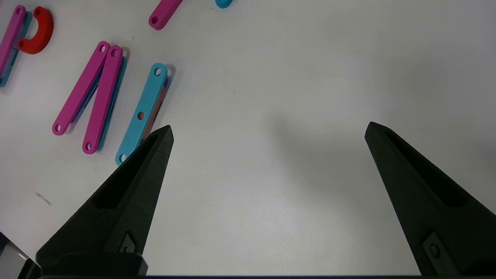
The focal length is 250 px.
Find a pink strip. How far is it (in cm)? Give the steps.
Pixel: (114, 57)
Opposite edges: (88, 154), (117, 45)
Span in pixels = sqrt((117 - 88)**2 + (154 - 45)**2) = 113 px
Actual span ~ 12.9 cm
Depth = focal length * actual span / span in pixels = 250 * 12.9 / 113 = 28.5 cm
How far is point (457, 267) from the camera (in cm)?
6.6
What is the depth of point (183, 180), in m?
0.26
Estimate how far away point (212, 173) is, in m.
0.25
